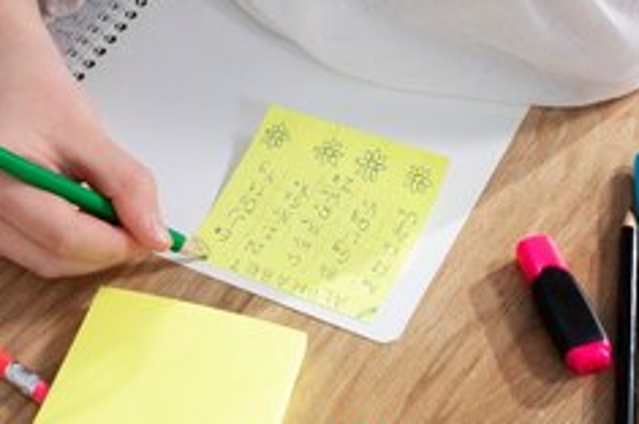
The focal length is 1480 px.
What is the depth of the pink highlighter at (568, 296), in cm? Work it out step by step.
Opposite edges: (523, 237), (597, 373)
Physical span ≈ 7.3 cm
Apparent span = sqrt((597 - 523)^2 + (373 - 237)^2) = 155 px
Distance = focal length * physical span / apparent span = 1480 * 7.3 / 155 = 69.7 cm
